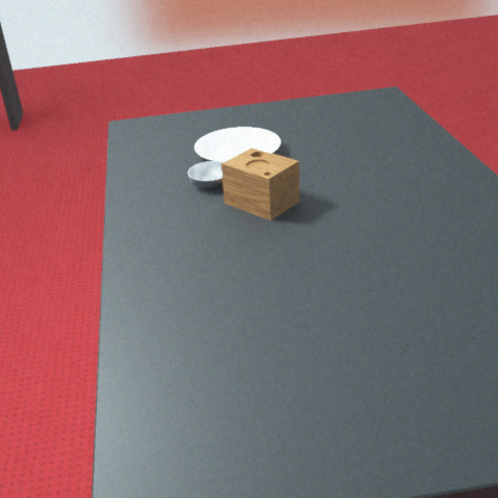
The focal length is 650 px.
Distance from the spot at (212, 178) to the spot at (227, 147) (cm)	14.1
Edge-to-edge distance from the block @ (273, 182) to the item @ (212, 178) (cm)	3.0
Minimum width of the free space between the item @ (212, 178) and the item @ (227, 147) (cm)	0.7
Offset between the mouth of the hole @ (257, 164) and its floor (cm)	0.4
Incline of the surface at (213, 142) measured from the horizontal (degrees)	31
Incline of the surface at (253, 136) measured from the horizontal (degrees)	31
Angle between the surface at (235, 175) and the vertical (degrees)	1
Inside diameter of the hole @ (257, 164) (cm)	3.9
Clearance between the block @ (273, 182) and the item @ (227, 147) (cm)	5.9
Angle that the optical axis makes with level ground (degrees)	32
